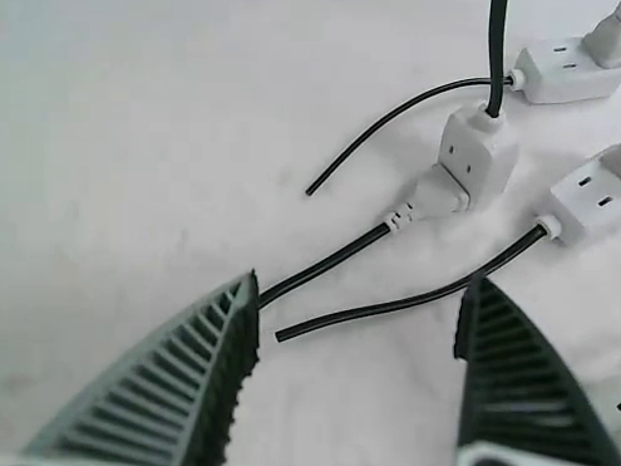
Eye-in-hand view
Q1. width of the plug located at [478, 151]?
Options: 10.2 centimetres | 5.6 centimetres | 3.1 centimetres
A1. 3.1 centimetres

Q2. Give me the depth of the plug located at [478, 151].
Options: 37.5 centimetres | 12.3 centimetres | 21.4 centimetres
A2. 21.4 centimetres

